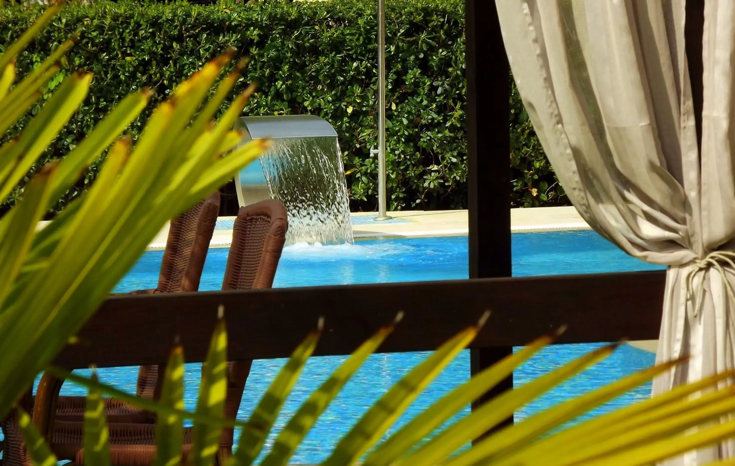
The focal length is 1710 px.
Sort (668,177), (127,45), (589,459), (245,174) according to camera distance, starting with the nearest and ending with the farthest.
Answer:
(589,459) < (668,177) < (245,174) < (127,45)

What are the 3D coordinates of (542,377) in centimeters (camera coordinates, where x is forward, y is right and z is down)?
(111, 11, 9)

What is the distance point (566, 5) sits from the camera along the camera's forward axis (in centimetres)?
466

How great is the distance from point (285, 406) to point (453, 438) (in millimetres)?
8687

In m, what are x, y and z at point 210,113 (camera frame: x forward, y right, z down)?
(0.99, -0.09, -0.07)

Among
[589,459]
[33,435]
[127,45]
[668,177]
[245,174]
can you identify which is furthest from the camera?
[127,45]

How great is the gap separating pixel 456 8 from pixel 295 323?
51.1ft

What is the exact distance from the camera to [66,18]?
1861 centimetres

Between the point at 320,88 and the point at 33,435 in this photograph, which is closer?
the point at 33,435

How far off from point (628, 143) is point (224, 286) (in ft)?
4.72

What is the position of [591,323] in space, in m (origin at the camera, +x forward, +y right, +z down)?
(4.47, 0.59, 0.24)

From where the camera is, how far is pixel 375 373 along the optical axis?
11.1 meters

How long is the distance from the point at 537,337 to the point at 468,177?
0.78 m

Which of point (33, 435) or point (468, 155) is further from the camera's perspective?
point (468, 155)

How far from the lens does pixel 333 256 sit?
1653 centimetres

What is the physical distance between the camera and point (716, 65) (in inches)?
174

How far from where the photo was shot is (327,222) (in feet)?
57.3

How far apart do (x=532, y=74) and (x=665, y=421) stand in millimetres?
3705

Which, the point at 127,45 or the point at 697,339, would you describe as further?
the point at 127,45

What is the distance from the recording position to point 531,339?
174 inches

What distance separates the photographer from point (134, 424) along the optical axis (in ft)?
16.2

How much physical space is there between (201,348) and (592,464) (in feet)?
10.8

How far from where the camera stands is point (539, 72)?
4.59m
